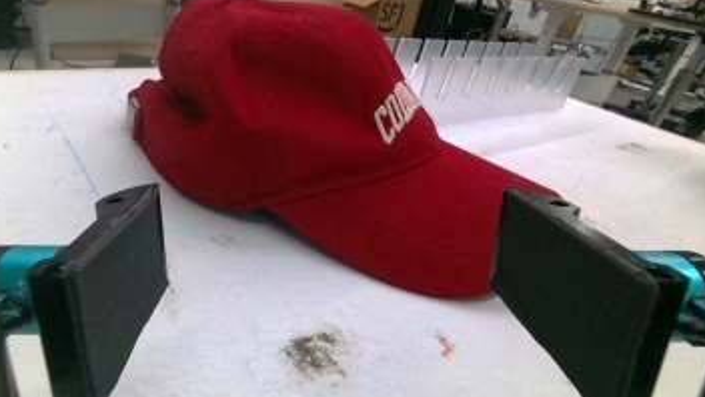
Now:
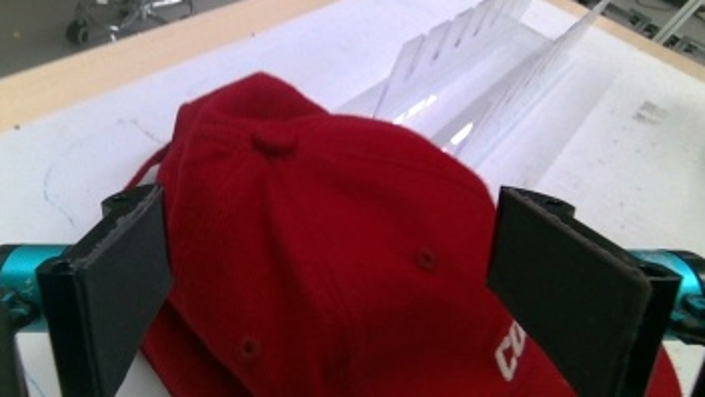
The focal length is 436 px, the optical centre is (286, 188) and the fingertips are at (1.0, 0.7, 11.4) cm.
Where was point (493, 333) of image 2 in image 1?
[371, 98]
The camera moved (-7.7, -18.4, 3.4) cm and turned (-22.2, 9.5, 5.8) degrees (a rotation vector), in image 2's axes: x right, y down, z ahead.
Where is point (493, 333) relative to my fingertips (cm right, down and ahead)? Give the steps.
Same point in image 1: (371, 98)
Lens distortion: small
Without the rotation = (371, 98) rotated by (22.2, -9.5, -5.8) degrees = (285, -107)
Disparity in y = -107 − 333 = -440 px
Pixels from centre = -107 − 188 = -295 px
Depth = (focal length × move down − pixels from centre × move ahead) ÷ disparity = (436 × (-18.4) − (-295) × 3.4) ÷ (-440) = (-8022.4 − (-1003)) ÷ (-440) = -7019.4 ÷ (-440) = 16.0 cm
Right of the camera = (x − centre x) × depth ÷ focal length = (493 − 286) × 16.0 ÷ 436 = 7.6 cm
Down from the camera = (y − centre y) × depth ÷ focal length = (333 − 188) × 16.0 ÷ 436 = 5.3 cm
Offset = (right, down, depth) − fingertips = (7.6, 5.3, 16.0) − (1.0, 0.7, 11.4) = (6.6, 4.6, 4.6) cm
If I closed now, would that point be between the fingertips? no
